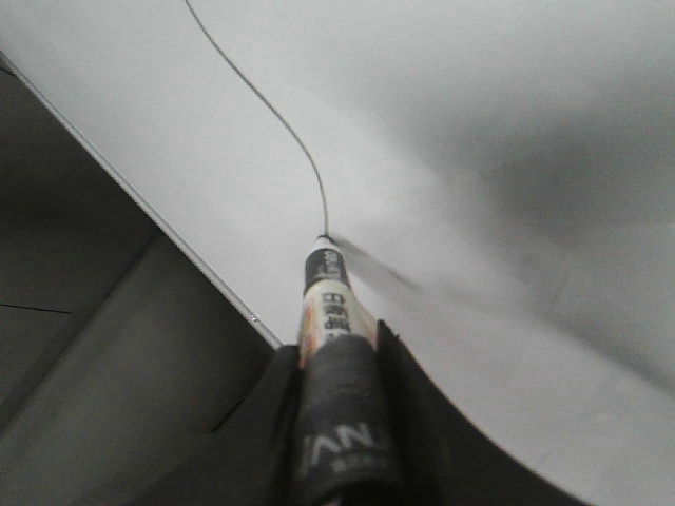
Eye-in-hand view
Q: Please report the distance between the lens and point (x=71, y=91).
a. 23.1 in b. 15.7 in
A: b
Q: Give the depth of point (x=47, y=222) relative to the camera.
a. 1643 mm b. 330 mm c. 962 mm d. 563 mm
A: c
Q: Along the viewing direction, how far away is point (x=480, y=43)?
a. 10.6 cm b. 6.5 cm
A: a
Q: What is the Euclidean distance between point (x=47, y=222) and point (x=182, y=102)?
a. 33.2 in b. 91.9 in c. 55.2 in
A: a
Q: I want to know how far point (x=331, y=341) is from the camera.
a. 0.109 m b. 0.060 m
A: a
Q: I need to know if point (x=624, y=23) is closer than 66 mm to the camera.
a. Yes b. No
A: b
